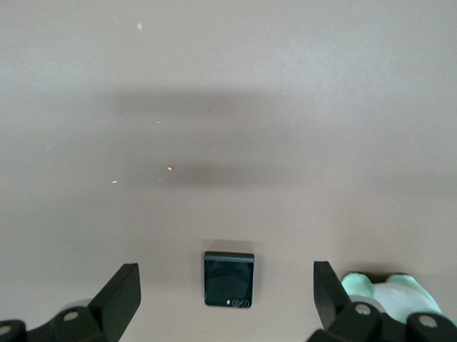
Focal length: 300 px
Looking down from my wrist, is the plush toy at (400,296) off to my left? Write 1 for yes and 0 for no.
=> 0
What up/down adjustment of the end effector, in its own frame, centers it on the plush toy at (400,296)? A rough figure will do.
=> down by 0.13 m
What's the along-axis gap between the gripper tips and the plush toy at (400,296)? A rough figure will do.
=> 0.18 m
